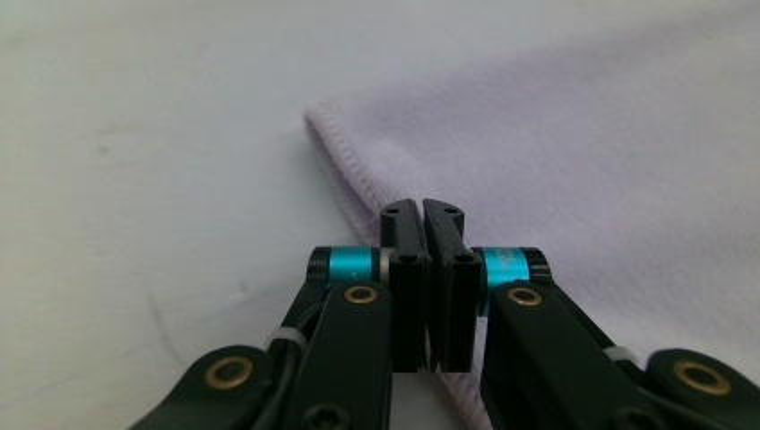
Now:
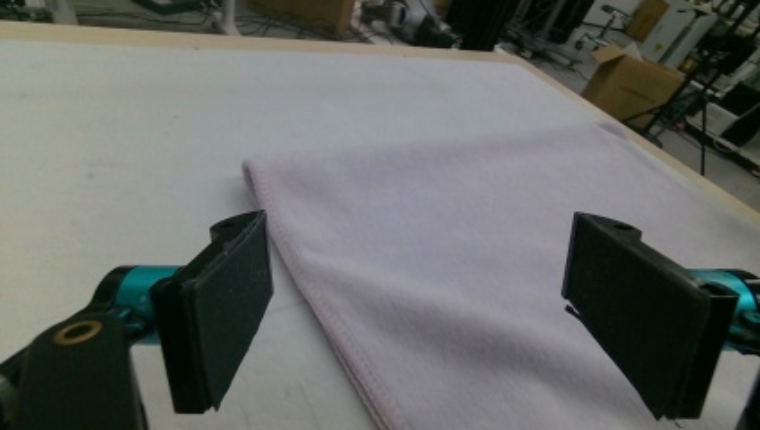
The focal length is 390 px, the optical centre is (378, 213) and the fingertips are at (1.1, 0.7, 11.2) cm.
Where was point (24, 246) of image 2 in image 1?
[26, 268]
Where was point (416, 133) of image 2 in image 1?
[546, 28]
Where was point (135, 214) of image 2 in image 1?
[165, 202]
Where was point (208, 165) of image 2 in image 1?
[260, 114]
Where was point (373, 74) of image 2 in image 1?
out of view
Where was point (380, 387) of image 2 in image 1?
out of view
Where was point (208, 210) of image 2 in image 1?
[267, 185]
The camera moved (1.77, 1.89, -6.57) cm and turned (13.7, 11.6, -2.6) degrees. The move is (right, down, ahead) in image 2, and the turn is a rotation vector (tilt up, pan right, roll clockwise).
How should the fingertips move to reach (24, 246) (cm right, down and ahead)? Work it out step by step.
In image 1: (26, 268)
Lens distortion: small
Corrected for the turn = (26, 268) rotated by (-13.7, -11.6, 2.6) degrees = (-195, 373)
Disparity in x = -195 - 24 = -219 px
Pixels from centre = -195 - 378 = -573 px
Depth = (focal length × move right - pixels from centre × move ahead) / disparity = (390 × 1.77 - (-573) × (-6.57)) / (-219) = (690.3 - 3764.61) / (-219) = -3074.31 / (-219) = 14.0 cm
Right of the camera ≈ -12.9 cm
Down from the camera ≈ 1.2 cm
Offset = (right, down, depth) - fingertips = (-12.9, 1.2, 14.0) - (1.1, 0.7, 11.2) = (-14.0, 0.5, 2.8) cm
Between the fingers? no
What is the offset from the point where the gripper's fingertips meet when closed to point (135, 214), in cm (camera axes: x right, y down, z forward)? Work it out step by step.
In image 1: (165, 202)
Lens distortion: small
Corrected for the turn = (165, 202) rotated by (-13.7, -11.6, 2.6) degrees = (40, 289)
Disparity in x = 40 - 135 = -95 px
Pixels from centre = 40 - 378 = -338 px
Depth = (focal length × move right - pixels from centre × move ahead) / disparity = (390 × 1.77 - (-338) × (-6.57)) / (-95) = (690.3 - 2220.66) / (-95) = -1530.36 / (-95) = 16.1 cm
Right of the camera ≈ -10.2 cm
Down from the camera ≈ 0.0 cm
Offset = (right, down, depth) - fingertips = (-10.2, 0.0, 16.1) - (1.1, 0.7, 11.2) = (-11.3, -0.7, 4.9) cm
Between the fingers? no
